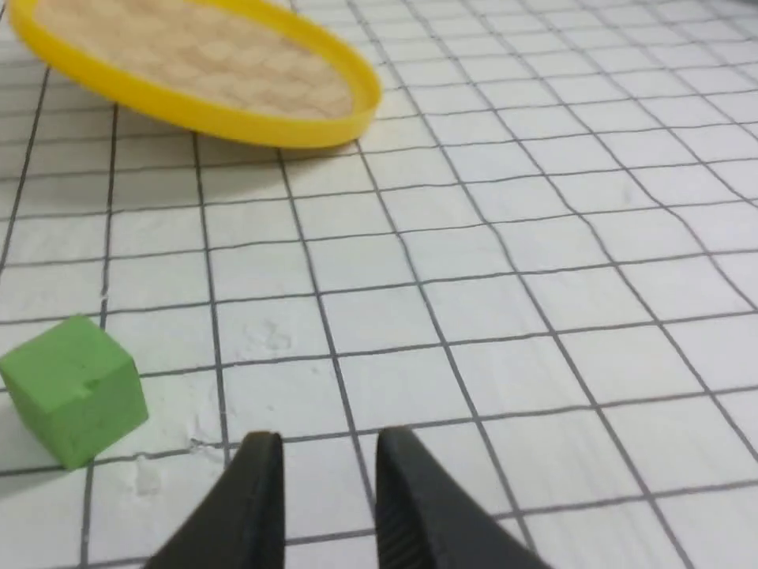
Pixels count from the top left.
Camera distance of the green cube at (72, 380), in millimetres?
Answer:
Estimated at 240 mm.
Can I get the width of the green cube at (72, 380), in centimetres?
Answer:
The green cube at (72, 380): about 4.6 cm.
